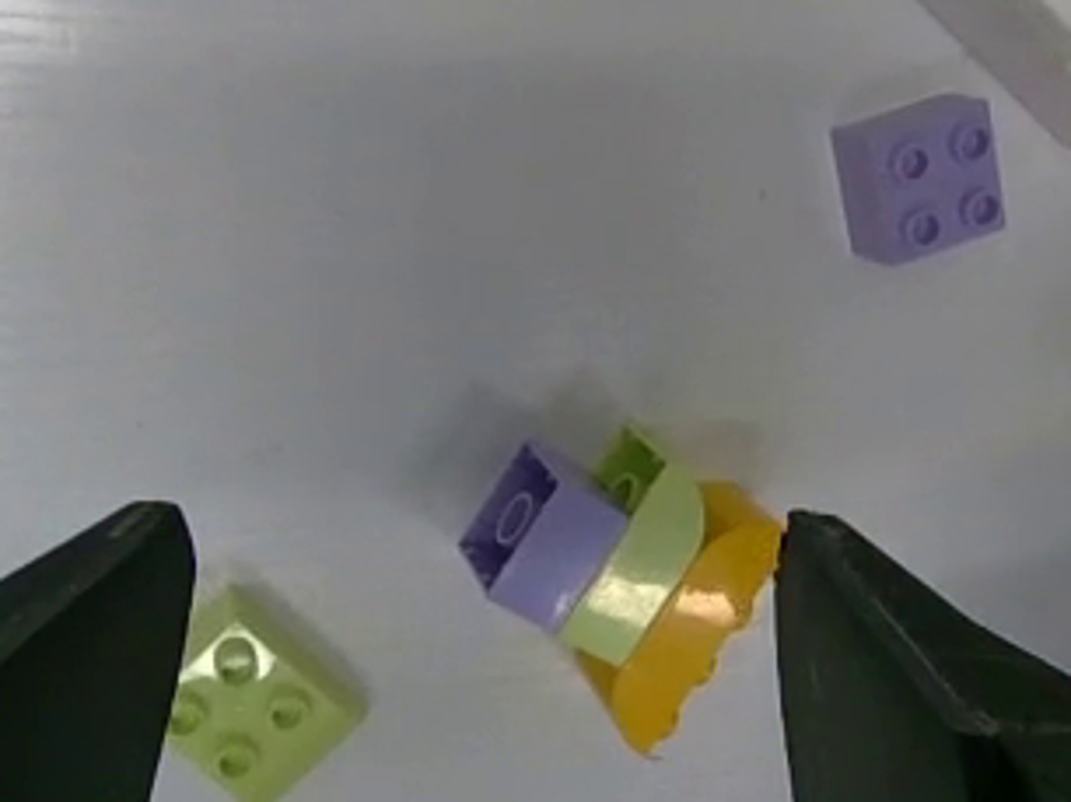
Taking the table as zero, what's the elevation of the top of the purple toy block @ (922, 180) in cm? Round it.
around 2 cm
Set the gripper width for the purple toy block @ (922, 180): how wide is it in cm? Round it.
around 4 cm
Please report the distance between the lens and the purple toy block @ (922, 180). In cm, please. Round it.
around 31 cm
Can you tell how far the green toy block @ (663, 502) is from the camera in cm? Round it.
around 31 cm
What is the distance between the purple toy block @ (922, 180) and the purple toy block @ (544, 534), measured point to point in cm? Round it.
around 12 cm
